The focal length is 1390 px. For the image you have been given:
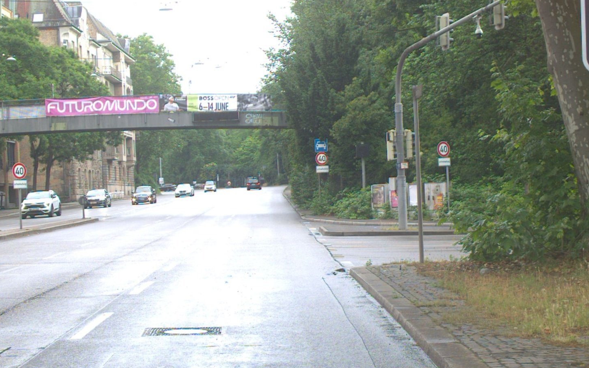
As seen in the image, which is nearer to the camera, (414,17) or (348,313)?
(348,313)

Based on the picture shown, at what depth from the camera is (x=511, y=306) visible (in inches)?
579

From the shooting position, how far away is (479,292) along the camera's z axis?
17035 mm

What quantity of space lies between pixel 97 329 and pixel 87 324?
1.66ft

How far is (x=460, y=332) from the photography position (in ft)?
42.5

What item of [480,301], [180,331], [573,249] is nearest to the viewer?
[180,331]

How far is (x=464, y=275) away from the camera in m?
20.7

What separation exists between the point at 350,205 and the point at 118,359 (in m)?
49.6

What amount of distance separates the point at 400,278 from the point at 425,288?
5.71ft

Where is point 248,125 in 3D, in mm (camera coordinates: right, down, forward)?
(-2507, -3166, 76762)

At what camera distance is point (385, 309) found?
55.7ft

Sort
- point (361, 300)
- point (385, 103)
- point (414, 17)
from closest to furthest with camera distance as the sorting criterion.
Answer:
1. point (361, 300)
2. point (385, 103)
3. point (414, 17)

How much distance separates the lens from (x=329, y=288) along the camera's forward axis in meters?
20.5

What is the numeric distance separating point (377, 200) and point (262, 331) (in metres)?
43.0

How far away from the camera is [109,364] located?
1190cm

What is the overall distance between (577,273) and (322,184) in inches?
1960

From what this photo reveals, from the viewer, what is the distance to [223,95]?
74630 millimetres

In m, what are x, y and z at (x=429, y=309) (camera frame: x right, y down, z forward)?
(1.52, 1.41, 15.77)

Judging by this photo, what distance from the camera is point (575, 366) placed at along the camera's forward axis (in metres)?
10.7

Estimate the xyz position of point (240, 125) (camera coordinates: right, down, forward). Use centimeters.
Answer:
(-298, -317, 7678)

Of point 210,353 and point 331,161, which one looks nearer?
point 210,353

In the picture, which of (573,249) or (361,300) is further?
(573,249)

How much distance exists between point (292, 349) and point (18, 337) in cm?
316
